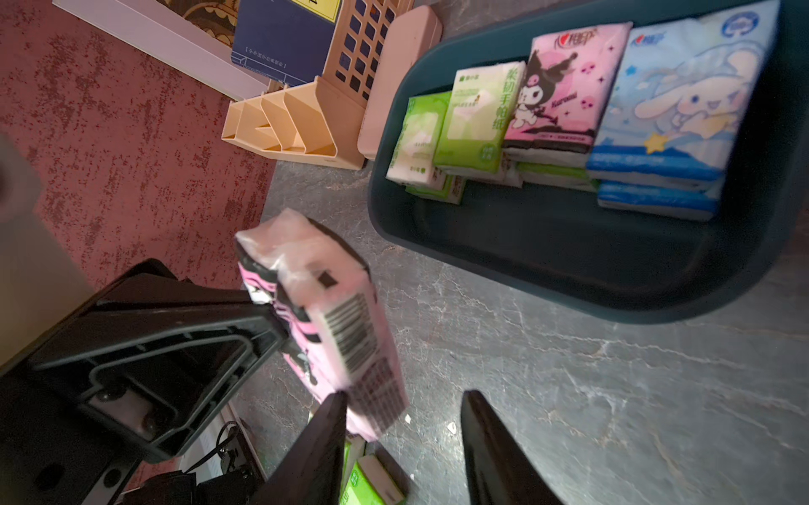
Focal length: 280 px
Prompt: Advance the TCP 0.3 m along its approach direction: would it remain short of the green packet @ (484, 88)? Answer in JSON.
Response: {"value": false}

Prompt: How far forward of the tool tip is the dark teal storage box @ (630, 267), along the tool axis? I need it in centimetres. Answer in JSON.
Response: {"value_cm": 9.4}

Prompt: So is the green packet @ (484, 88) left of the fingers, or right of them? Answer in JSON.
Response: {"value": "right"}

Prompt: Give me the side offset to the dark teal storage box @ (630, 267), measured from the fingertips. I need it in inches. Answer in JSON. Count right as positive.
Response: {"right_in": 5.7}

